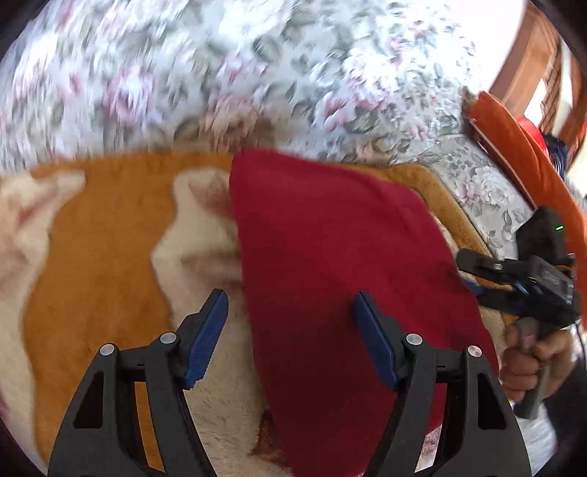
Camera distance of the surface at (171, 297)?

0.140m

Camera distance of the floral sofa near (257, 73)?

0.244m

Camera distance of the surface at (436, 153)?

0.387m

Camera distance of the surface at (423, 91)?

0.329m

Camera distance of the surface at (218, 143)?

0.284m

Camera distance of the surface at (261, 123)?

0.286m

